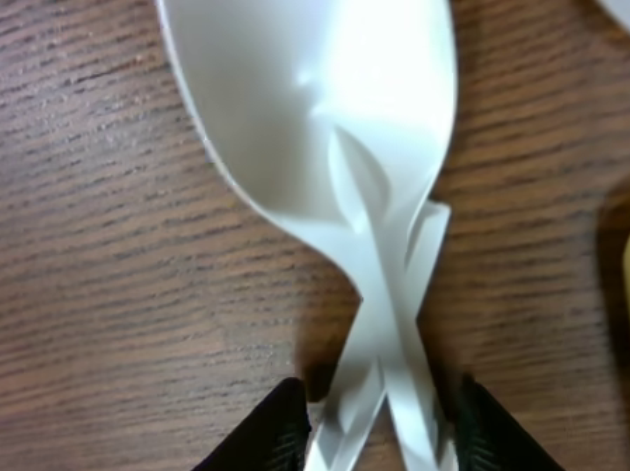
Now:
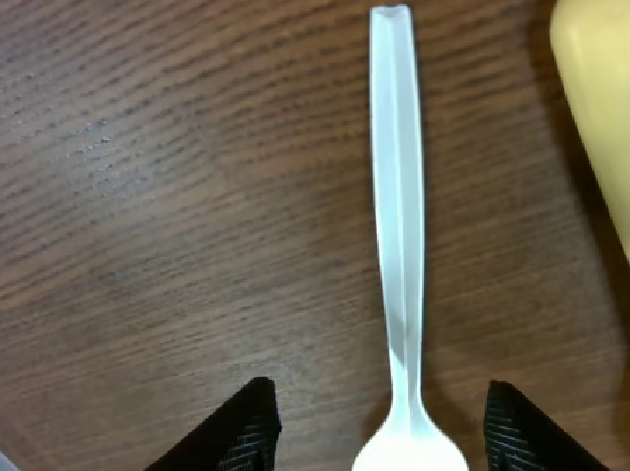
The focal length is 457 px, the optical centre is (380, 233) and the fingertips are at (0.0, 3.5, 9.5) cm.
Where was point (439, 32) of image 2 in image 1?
[493, 226]
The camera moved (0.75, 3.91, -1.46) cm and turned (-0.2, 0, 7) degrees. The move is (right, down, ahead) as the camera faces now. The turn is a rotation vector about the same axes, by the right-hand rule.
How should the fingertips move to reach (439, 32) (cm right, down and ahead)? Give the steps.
In image 1: (493, 226)
Lens distortion: small
Corrected for the turn = (493, 226) rotated by (0.2, 0, -7) degrees = (491, 211)
Disparity in y = 211 - 32 = 179 px
Pixels from centre = 211 - 233 = -22 px
Depth = (focal length * move down - pixels from centre * move ahead) / disparity = (457 * 3.91 - (-22) * (-1.46)) / 179 = (1786.87 - 32.12) / 179 = 1754.75 / 179 = 9.8 cm
Right of the camera = (x - centre x) * depth / focal length = (439 - 380) * 9.8 / 457 = 1.3 cm
Down from the camera = (y - centre y) * depth / focal length = (32 - 233) * 9.8 / 457 = -4.3 cm
Offset = (right, down, depth) - fingertips = (1.3, -4.3, 9.8) - (0.0, 3.5, 9.5) = (1.3, -7.8, 0.3) cm
If I closed now, would that point be between the fingertips? no
